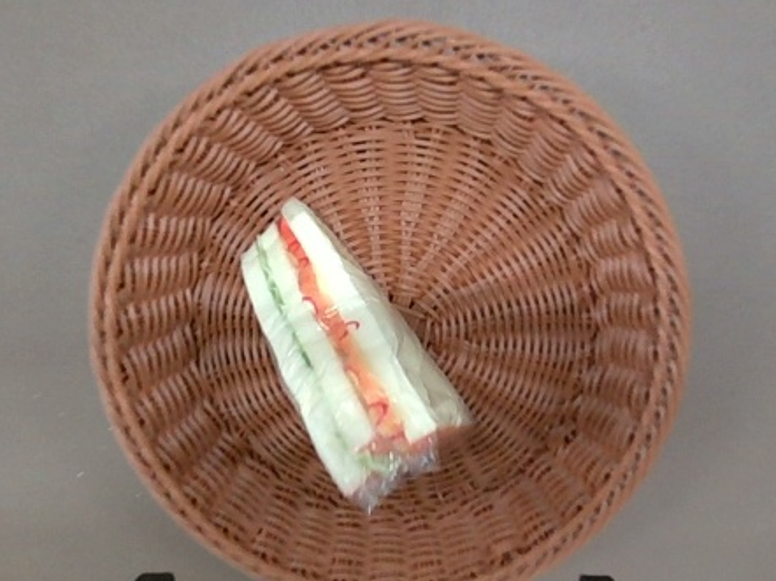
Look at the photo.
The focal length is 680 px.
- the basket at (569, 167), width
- 28.9 centimeters
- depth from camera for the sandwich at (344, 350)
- 28.9 centimeters
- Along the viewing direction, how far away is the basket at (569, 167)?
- 32.7 centimeters
